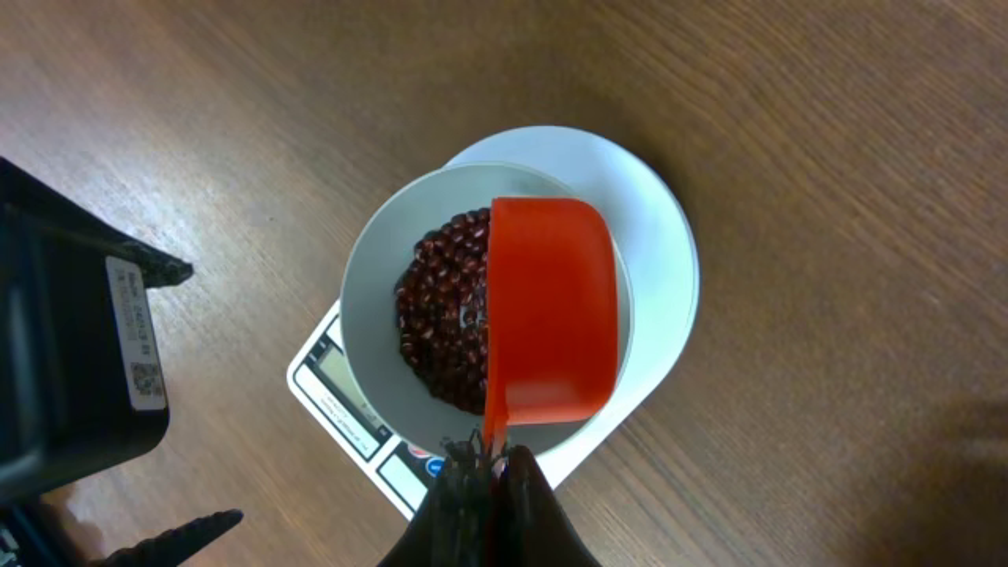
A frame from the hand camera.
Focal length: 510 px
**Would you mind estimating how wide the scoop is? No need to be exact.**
About 3 cm across.

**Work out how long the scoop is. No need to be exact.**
6 cm end to end.

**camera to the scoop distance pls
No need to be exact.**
About 13 cm.

